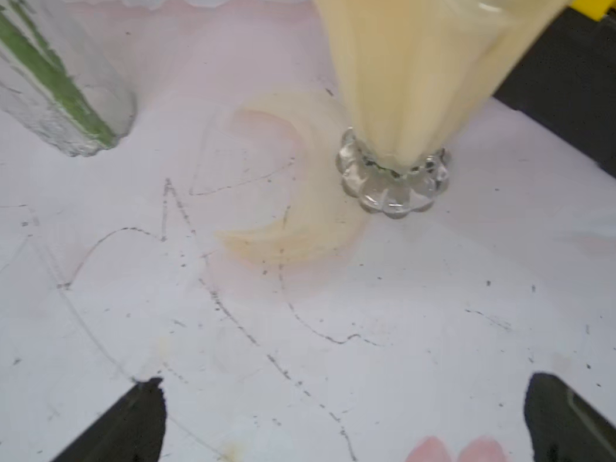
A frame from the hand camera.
Compute the distance between the fingertips and the cream vase at (x=399, y=31). Roughly is fine.
Answer: roughly 11 centimeters
